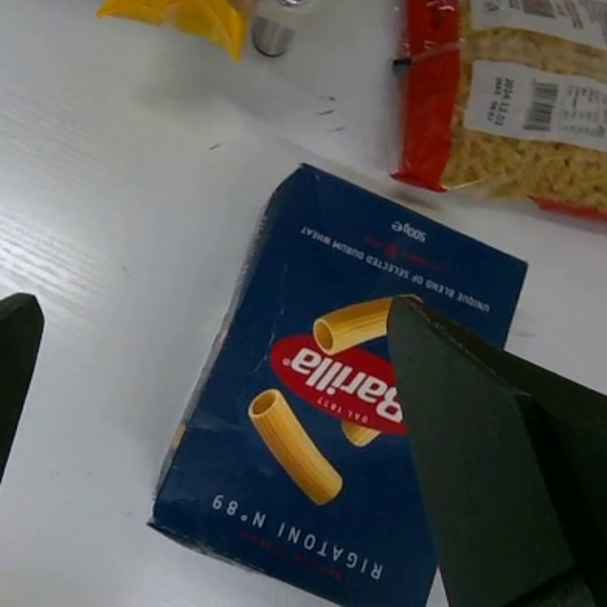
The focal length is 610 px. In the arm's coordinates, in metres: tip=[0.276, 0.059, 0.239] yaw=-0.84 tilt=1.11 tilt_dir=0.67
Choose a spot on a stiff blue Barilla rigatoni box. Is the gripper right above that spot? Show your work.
Stiff blue Barilla rigatoni box: at (289, 482)
Going straight down, the gripper lands at: (184, 348)
Offset right in the picture ≈ 0.050 m
Offset up in the picture ≈ -0.067 m
Picture right, in the arm's axes = (cos(yaw), sin(yaw)) = (cos(-0.84), sin(-0.84)) = (0.667, -0.745)
Picture up, in the arm's axes = (-sin(yaw), cos(yaw)) = (0.745, 0.667)
Move = offset right × picture right + offset up × picture up = 0.050 × (0.667, -0.745) + (-0.067) × (0.745, 0.667) = (-0.017, -0.082) m
Goal = tip + move = (0.276, 0.059) + (-0.017, -0.082) = (0.259, -0.023) m
Distance to move = √((-0.017)² + (-0.082)²) = 0.084 m
Lined up (within 0.02 m)? 0.084 ≥ 0.02, so no
